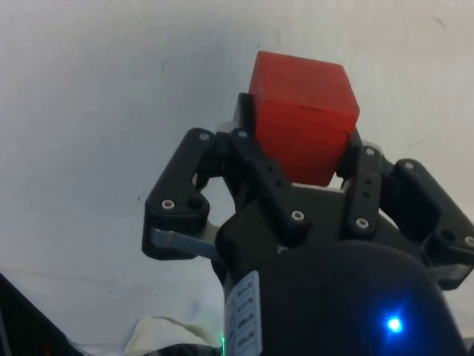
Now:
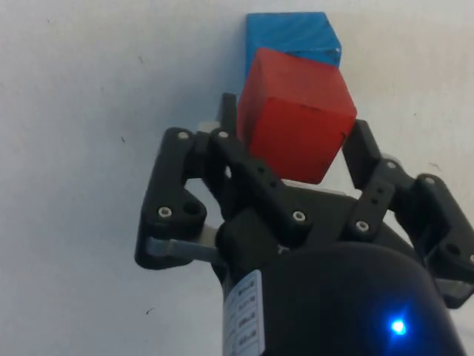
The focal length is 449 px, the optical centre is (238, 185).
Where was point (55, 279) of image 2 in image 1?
[44, 150]
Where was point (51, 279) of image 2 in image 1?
[39, 150]
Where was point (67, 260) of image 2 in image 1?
[55, 127]
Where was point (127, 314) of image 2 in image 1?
[118, 199]
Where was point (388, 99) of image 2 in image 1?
out of view
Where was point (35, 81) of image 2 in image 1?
out of view
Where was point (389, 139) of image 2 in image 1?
out of view
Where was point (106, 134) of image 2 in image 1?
out of view
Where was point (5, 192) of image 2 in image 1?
out of view
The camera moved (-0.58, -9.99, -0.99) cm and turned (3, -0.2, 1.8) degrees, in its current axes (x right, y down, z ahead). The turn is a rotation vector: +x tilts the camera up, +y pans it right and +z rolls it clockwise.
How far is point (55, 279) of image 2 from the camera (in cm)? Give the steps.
In image 1: (44, 150)
Lens distortion: small
Without the rotation = (44, 150) rotated by (-3, 0.2, -1.8) degrees = (46, 180)
Disparity in y = 180 - 279 = -99 px
Pixels from centre = 180 - 185 = -5 px
Depth = (focal length * move down - pixels from centre * move ahead) / disparity = (449 * (-9.99) - (-5) * (-0.99)) / (-99) = (-4485.51 - 4.95) / (-99) = -4490.46 / (-99) = 45.4 cm
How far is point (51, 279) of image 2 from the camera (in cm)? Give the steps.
In image 1: (39, 150)
Lens distortion: small
Without the rotation = (39, 150) rotated by (-3, 0.2, -1.8) degrees = (41, 180)
Disparity in y = 180 - 279 = -99 px
Pixels from centre = 180 - 185 = -5 px
Depth = (focal length * move down - pixels from centre * move ahead) / disparity = (449 * (-9.99) - (-5) * (-0.99)) / (-99) = (-4485.51 - 4.95) / (-99) = -4490.46 / (-99) = 45.4 cm
